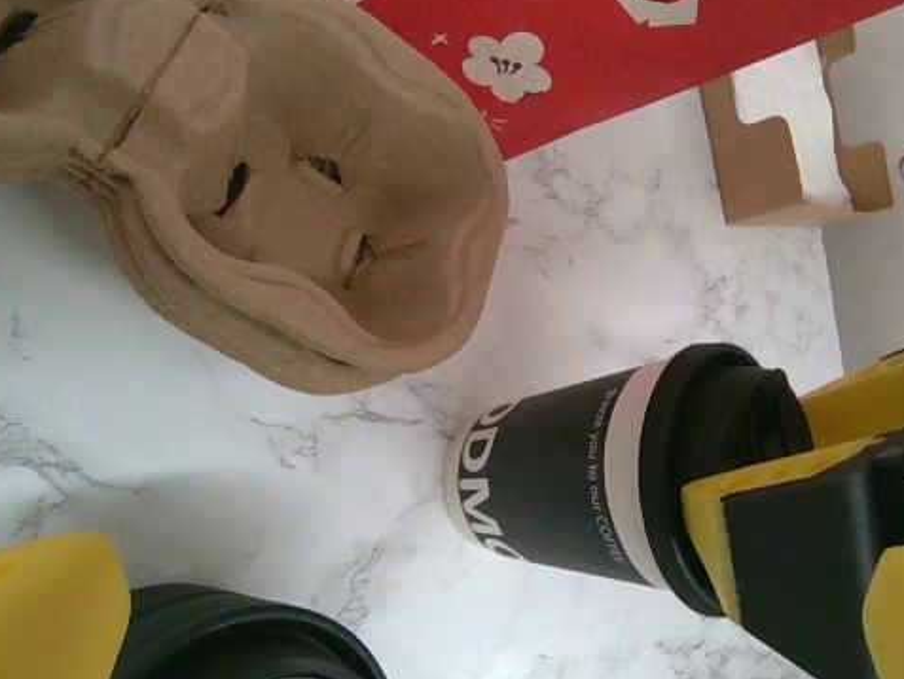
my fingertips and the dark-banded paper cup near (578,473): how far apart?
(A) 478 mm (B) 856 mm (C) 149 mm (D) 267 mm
C
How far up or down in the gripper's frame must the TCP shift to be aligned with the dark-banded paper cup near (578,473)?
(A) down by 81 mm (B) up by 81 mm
A
